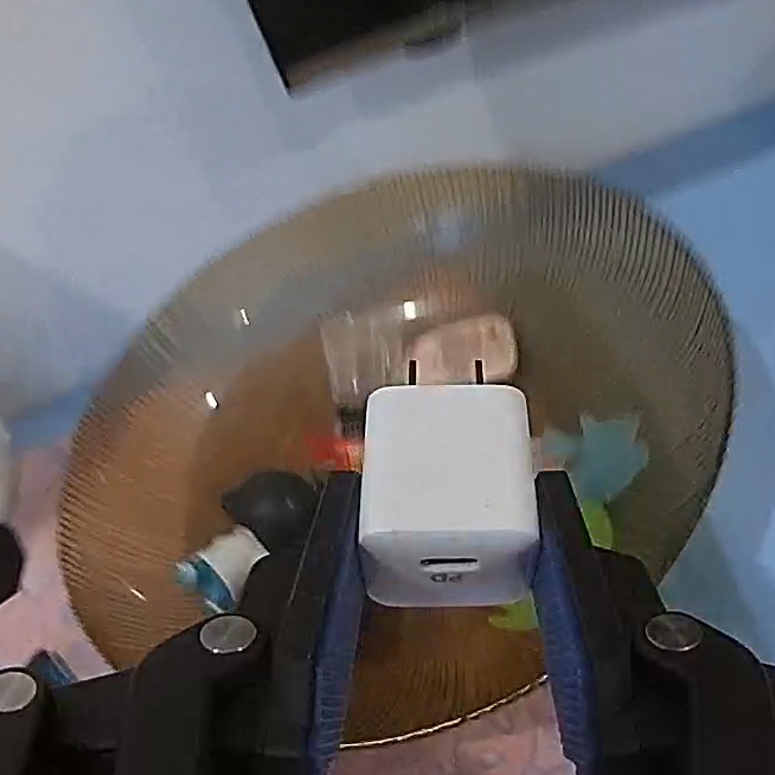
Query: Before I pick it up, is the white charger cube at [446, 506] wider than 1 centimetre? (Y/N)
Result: Y
